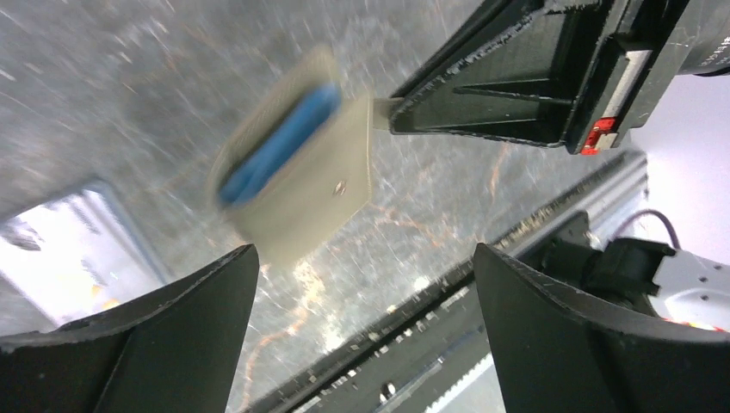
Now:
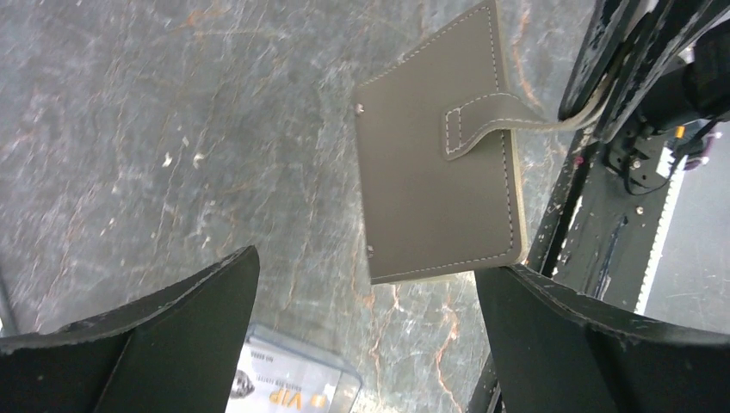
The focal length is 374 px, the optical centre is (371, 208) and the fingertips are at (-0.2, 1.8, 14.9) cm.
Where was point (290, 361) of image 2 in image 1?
[115, 249]
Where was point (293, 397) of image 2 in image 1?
[91, 287]
